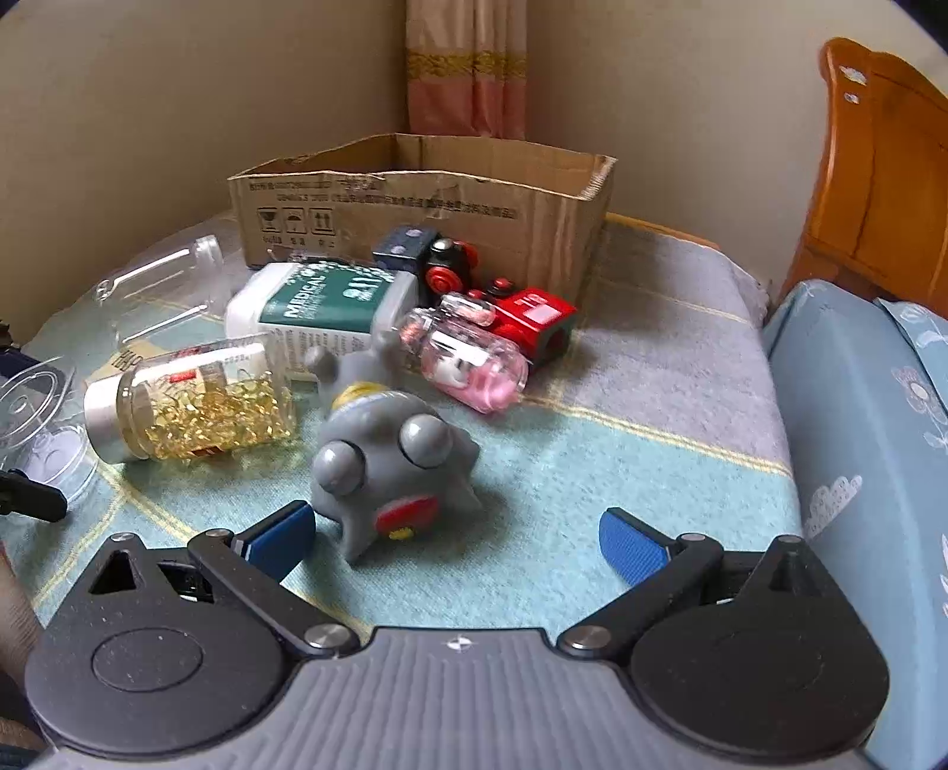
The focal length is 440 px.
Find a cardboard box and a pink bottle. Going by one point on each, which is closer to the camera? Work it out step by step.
Cardboard box: at (531, 204), depth ≈ 21.0 cm
Pink bottle: at (479, 367), depth ≈ 18.1 cm
Compare the depths: 18.1 < 21.0
Answer: pink bottle
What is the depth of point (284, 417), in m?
0.17
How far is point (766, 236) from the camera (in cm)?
84.2
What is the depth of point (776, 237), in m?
0.83
